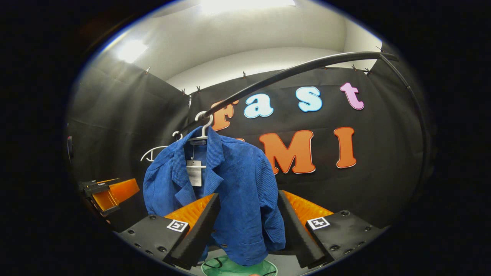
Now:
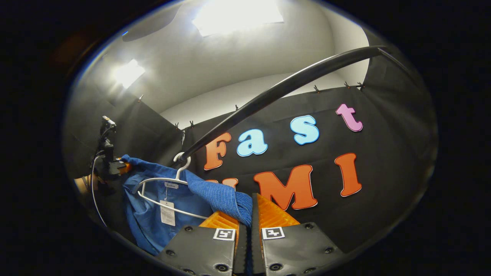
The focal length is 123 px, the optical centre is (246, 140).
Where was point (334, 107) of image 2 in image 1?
[339, 83]
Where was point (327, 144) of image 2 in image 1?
[329, 115]
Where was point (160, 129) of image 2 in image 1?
[168, 96]
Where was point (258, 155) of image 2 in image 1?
[264, 117]
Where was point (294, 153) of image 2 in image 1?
[297, 118]
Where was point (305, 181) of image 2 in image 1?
[305, 145]
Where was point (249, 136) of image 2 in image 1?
[256, 100]
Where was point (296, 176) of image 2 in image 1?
[298, 140]
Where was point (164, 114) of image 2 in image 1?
[170, 80]
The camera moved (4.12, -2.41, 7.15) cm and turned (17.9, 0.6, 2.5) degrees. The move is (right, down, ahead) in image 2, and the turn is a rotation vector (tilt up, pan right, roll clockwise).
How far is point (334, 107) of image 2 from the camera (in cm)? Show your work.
Same point in image 1: (339, 83)
Lens distortion: too large to triangulate
Estimated depth ≈ 80.3 cm
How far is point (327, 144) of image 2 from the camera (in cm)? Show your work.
Same point in image 1: (329, 115)
Lens distortion: too large to triangulate
Estimated depth ≈ 70.9 cm
